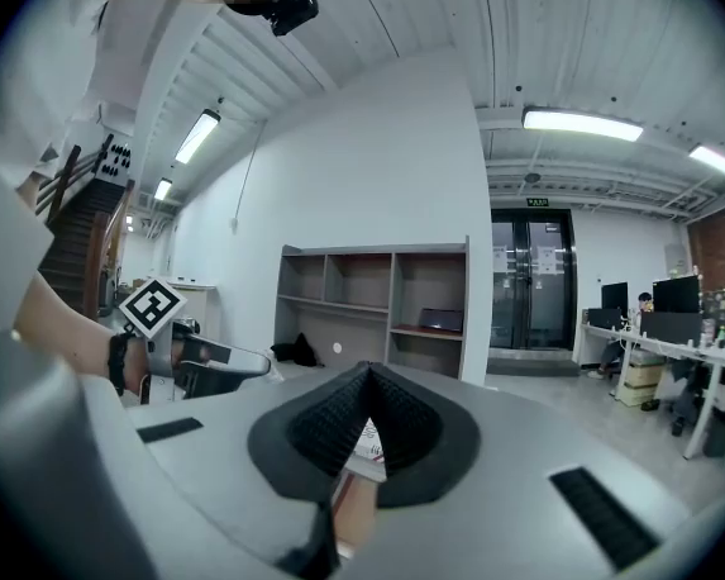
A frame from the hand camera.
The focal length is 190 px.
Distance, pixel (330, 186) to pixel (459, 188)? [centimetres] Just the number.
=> 70.1
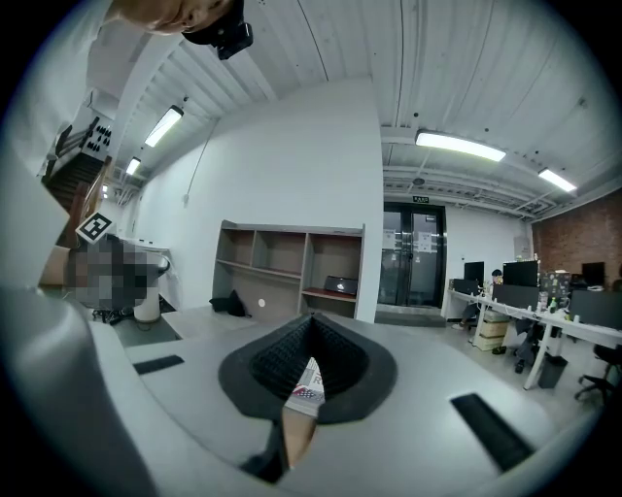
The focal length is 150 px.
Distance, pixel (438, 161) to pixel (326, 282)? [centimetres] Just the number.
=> 272.0
